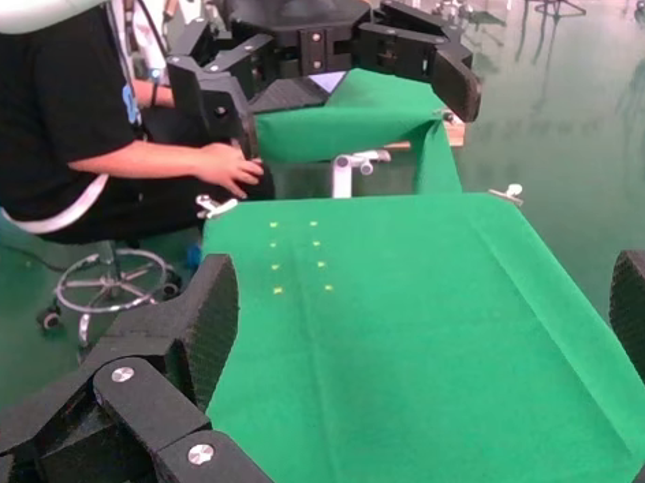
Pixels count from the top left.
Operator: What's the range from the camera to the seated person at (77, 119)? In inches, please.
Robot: 44.7 in
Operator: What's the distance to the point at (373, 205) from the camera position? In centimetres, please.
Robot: 111.7 cm
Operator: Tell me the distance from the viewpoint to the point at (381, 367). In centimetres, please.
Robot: 75.6 cm
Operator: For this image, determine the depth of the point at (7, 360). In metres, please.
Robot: 1.535 m
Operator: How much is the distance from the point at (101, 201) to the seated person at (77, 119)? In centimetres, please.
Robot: 22.2 cm
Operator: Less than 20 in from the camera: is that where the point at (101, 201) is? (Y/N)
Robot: N
